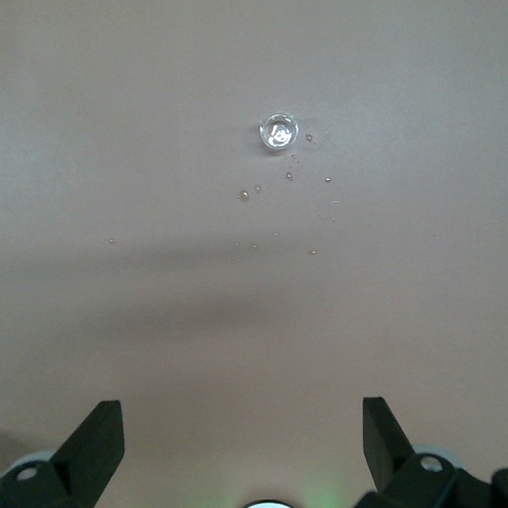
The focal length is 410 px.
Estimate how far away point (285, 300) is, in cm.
64.9
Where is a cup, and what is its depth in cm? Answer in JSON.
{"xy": [279, 130], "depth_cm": 60.1}
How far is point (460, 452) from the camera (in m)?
0.694
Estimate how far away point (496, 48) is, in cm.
57.4
